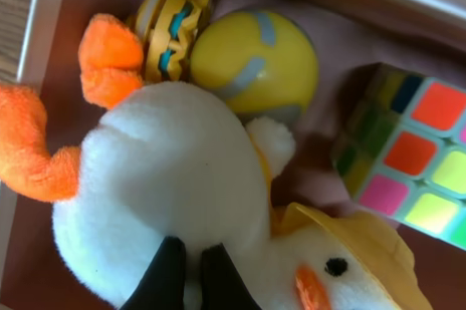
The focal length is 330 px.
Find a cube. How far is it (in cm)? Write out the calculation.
Location: (425, 150)
Opposite edges: (407, 225), (464, 90)
Size in pixels = √((464 - 407)² + (225 - 90)²) = 147 px
Actual size ≈ 5.5 cm
Depth = focal length × actual size / size in pixels = 330 × 5.5 / 147 = 12.3 cm
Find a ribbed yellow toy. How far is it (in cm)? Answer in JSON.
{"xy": [255, 65], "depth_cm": 12.5}
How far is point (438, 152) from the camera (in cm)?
12.0
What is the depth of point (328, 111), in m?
0.181
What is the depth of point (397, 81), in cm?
13.5
